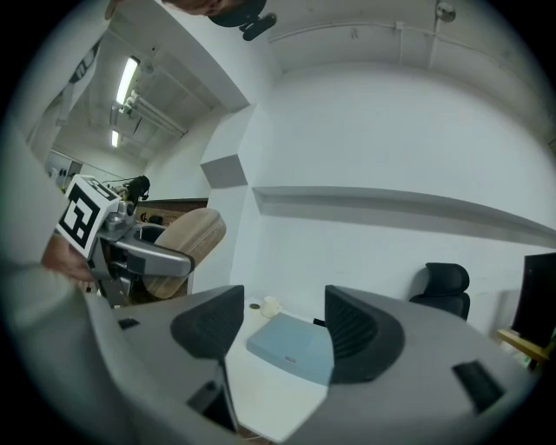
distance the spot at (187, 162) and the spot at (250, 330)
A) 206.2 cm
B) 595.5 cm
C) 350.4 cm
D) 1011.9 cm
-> A
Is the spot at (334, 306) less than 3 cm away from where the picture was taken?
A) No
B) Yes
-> A
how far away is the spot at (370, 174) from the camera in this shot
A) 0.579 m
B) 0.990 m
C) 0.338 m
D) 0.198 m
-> A
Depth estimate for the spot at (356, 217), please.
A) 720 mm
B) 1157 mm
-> A
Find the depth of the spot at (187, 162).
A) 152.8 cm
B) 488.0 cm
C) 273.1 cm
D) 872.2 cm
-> A
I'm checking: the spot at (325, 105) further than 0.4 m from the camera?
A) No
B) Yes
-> B
